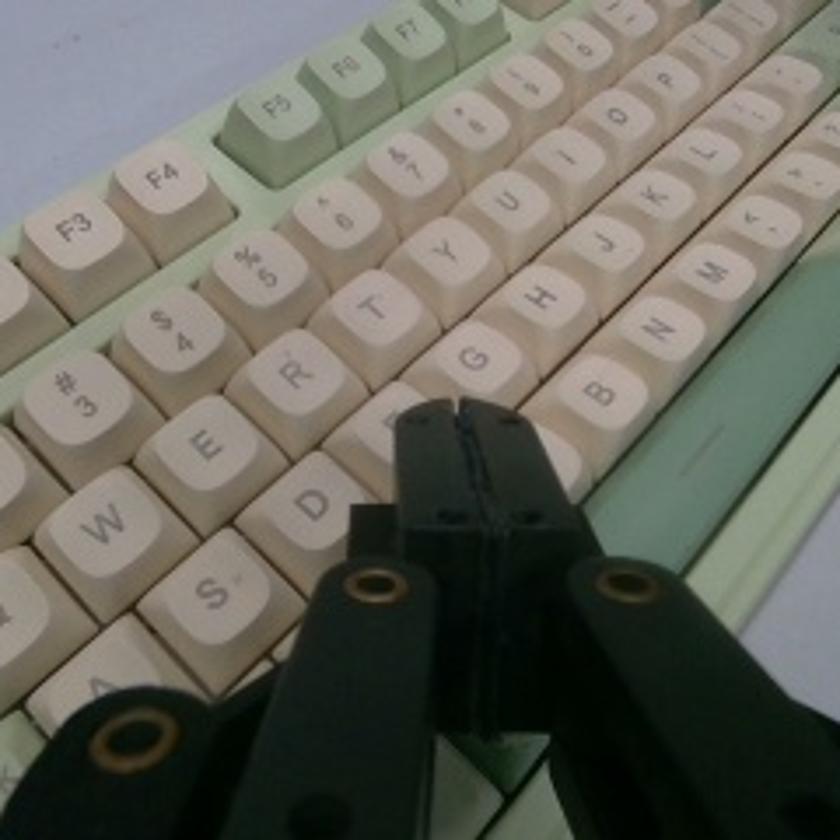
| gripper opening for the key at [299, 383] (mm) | 17 |
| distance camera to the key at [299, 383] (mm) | 125 |
